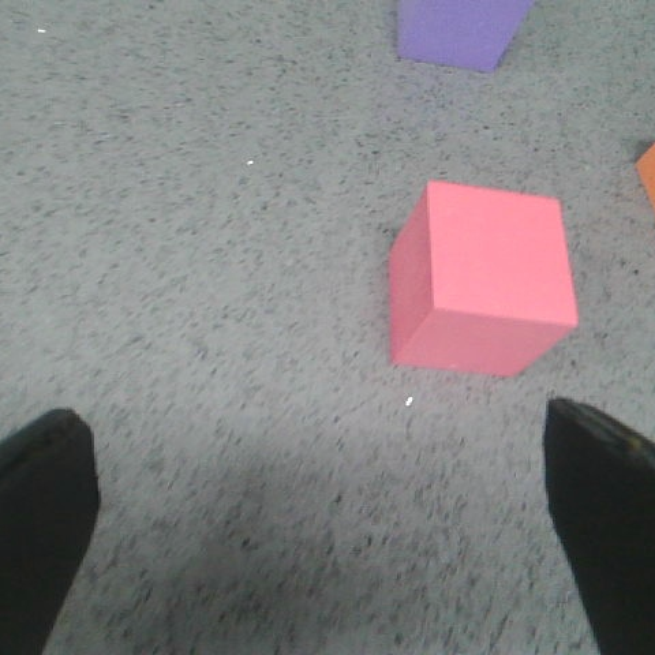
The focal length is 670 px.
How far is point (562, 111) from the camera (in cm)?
40.3
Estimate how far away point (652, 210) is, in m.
0.382
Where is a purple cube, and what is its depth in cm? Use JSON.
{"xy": [455, 33], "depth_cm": 37.8}
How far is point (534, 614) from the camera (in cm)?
27.2
